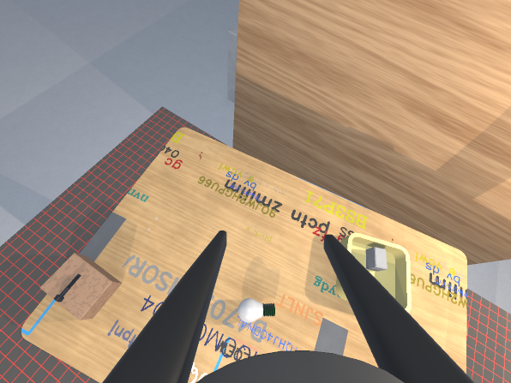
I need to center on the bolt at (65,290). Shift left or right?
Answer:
Left.
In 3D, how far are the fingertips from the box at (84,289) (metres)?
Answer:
Approximately 0.300 metres.
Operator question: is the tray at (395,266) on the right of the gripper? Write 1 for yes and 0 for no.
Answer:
1
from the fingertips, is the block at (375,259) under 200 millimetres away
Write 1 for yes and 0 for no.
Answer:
0
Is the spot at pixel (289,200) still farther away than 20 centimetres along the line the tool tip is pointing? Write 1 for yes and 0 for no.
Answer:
1
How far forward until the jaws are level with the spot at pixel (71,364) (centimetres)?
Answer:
Approximately 9.2 centimetres.
